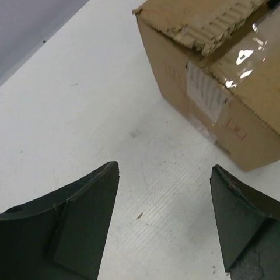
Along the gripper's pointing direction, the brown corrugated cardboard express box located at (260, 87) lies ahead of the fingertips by 6 centimetres.
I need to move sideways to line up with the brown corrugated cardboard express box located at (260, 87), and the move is 7 centimetres right.
